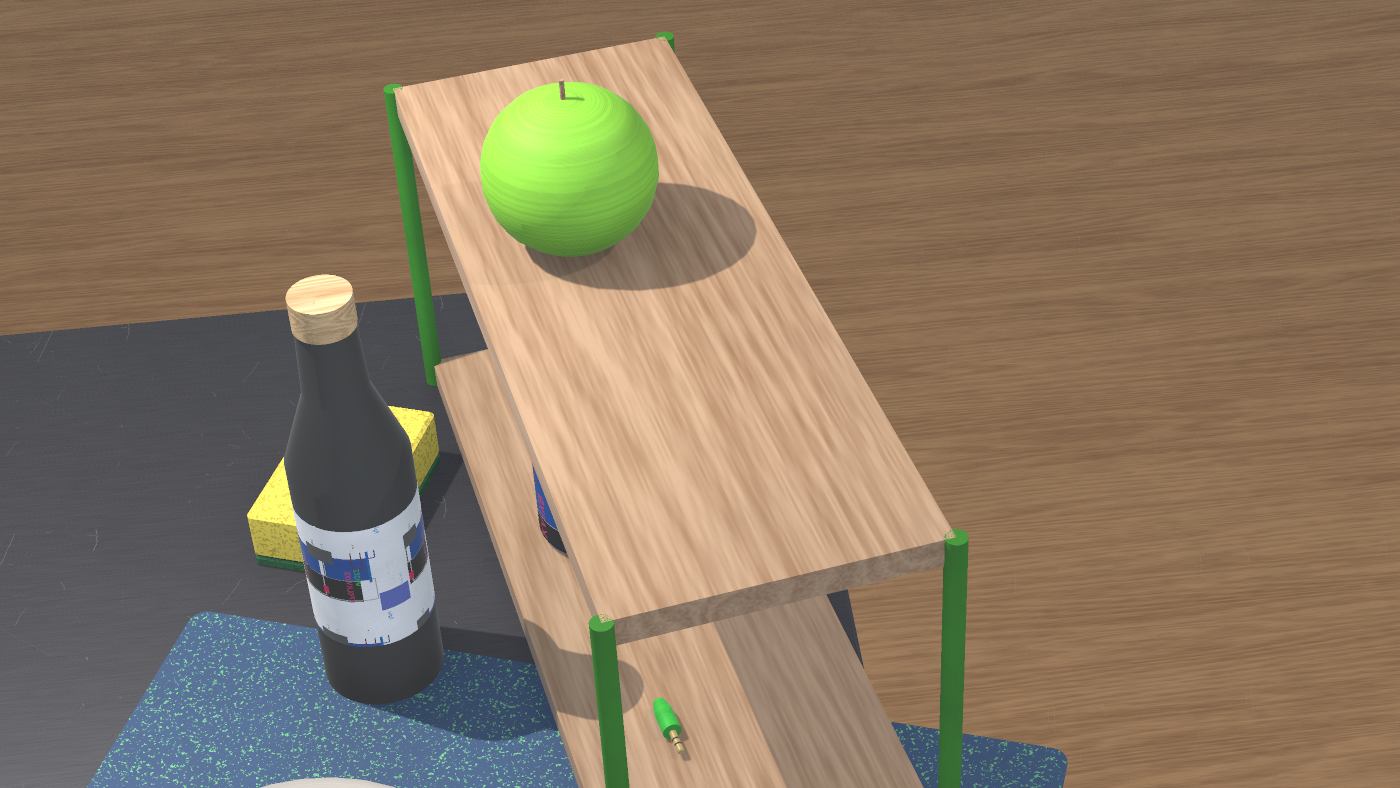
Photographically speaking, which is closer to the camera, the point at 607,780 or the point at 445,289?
the point at 607,780

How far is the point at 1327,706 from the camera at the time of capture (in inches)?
95.09

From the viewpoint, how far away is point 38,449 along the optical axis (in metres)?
1.370

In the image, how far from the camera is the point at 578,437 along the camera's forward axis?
1.045 metres

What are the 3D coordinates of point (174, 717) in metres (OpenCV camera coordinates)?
(-0.261, 0.161, 1.199)

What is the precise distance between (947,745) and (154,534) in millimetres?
484

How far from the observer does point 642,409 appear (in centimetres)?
105.8

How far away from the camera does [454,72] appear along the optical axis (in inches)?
135.99

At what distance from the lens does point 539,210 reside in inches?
43.53

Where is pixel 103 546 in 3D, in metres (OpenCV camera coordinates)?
(-0.322, 0.082, 1.302)

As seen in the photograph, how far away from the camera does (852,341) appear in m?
2.919

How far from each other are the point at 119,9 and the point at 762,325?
2.753 meters

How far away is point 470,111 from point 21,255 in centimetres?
203.4

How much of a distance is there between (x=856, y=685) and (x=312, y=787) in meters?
0.265

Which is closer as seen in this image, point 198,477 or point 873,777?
point 873,777

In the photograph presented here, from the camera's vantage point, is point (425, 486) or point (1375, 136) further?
point (1375, 136)

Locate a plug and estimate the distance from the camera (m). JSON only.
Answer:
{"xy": [668, 722], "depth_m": 1.149}

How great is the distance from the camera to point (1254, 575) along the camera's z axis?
2.568 meters
